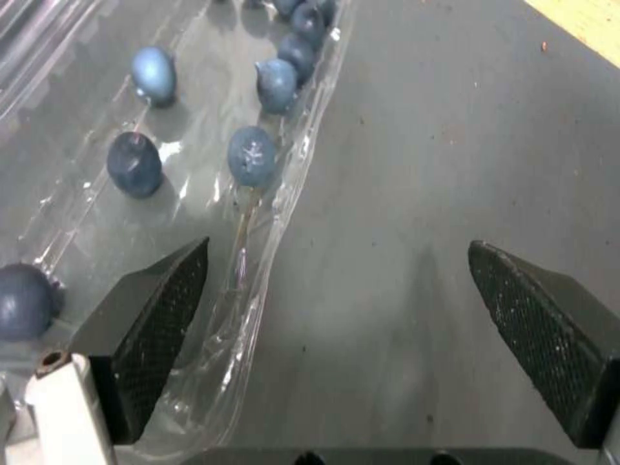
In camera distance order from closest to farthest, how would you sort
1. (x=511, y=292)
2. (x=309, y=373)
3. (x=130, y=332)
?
1. (x=130, y=332)
2. (x=511, y=292)
3. (x=309, y=373)

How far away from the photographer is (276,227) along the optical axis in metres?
0.14

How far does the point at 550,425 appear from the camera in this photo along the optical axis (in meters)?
0.13

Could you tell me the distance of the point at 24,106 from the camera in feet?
0.46

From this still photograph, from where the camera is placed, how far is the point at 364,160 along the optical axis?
0.16m

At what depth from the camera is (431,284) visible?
141mm

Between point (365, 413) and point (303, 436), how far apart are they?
0.079 ft

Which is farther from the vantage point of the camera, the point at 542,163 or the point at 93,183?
the point at 542,163

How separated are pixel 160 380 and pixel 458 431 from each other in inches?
4.21

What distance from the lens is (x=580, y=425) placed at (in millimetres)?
72

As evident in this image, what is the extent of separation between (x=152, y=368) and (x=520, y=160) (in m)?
0.20

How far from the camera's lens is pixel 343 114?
170 mm

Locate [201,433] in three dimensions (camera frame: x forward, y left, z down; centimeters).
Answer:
(10.8, 3.8, 5.1)

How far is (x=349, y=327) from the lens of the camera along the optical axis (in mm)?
128

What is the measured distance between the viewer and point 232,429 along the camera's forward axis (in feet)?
0.36

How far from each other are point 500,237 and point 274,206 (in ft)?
0.37

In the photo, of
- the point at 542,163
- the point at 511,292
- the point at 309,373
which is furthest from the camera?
the point at 542,163

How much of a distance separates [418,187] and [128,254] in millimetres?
135

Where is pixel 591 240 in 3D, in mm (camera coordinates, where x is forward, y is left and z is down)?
(165, -149, 1)

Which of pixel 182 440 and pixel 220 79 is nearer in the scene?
pixel 182 440

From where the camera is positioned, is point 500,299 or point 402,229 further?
point 402,229

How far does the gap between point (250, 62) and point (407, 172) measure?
0.10m

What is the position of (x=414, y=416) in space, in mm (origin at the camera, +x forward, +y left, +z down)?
(120, -40, 52)
